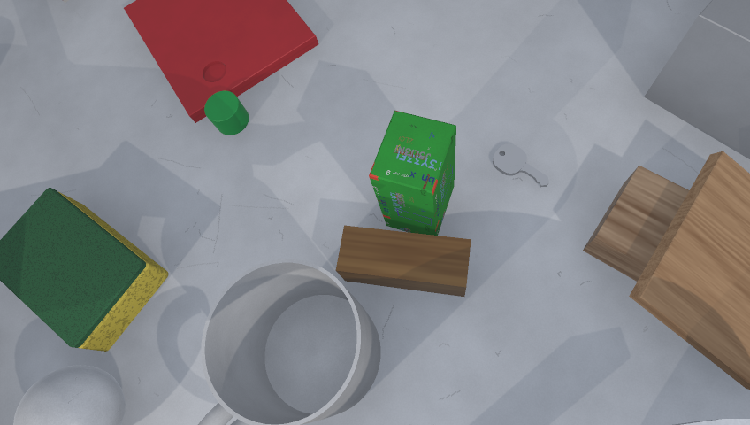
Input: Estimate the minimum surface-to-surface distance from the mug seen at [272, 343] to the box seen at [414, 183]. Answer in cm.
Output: 5.3cm.
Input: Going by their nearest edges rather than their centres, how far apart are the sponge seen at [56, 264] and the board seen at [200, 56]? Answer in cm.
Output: 9.9cm.
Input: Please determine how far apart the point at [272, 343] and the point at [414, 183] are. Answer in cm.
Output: 14.3cm.
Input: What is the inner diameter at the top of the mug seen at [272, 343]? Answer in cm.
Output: 7.4cm.
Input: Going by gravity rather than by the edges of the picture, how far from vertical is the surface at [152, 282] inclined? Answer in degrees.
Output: 0°.
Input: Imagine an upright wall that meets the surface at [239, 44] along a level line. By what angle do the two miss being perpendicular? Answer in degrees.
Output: 0°.
